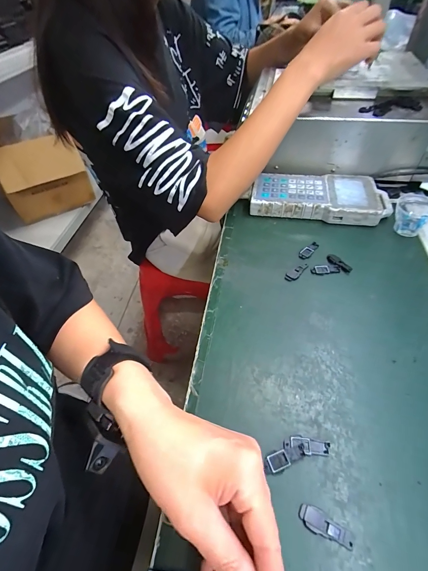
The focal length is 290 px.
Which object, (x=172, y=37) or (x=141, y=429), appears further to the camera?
(x=172, y=37)

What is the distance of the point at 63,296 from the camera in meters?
0.31

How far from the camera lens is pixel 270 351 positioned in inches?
13.01

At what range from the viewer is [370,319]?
1.140ft

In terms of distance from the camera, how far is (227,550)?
0.562 feet

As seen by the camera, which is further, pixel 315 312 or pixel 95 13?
pixel 95 13

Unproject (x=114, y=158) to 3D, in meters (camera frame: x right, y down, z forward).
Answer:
(-0.165, -0.212, 0.479)

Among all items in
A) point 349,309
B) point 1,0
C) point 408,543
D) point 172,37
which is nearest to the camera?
point 408,543

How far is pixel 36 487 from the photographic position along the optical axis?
7.45 inches

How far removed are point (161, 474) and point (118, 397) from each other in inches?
2.56

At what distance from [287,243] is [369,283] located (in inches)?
5.02

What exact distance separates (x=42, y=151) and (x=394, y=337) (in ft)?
4.35

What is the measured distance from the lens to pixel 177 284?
81.0 centimetres

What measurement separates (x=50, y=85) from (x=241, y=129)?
0.32 meters

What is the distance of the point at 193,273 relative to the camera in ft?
2.45

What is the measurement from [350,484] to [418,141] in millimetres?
494

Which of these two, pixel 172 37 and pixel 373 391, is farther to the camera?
pixel 172 37

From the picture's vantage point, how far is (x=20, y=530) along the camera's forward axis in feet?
0.59

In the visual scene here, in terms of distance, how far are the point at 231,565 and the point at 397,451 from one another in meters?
0.18

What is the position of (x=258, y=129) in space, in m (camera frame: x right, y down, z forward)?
(0.067, -0.236, 0.435)

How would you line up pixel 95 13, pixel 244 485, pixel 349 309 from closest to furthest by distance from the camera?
pixel 244 485 → pixel 349 309 → pixel 95 13

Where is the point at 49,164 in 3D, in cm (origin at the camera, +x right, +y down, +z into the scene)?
(-66.4, -48.9, 116.4)

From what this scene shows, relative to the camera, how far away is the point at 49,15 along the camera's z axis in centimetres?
41.9
